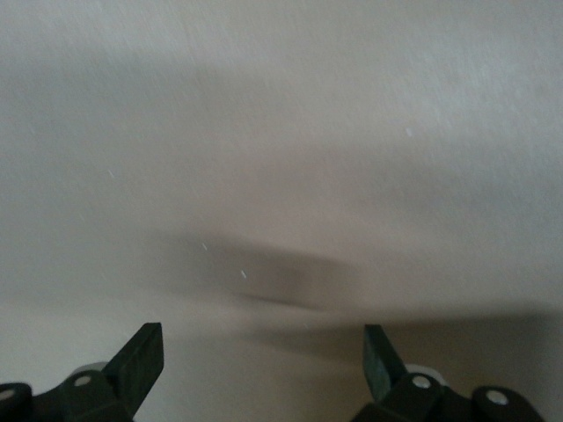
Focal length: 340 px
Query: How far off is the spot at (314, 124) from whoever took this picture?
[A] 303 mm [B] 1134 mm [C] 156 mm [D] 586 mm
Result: [C] 156 mm
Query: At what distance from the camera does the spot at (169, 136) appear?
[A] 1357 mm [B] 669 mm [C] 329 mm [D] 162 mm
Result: [D] 162 mm
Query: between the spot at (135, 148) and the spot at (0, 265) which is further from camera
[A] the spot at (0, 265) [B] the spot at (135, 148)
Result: [A] the spot at (0, 265)
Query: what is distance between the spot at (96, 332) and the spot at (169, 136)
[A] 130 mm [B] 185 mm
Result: [A] 130 mm
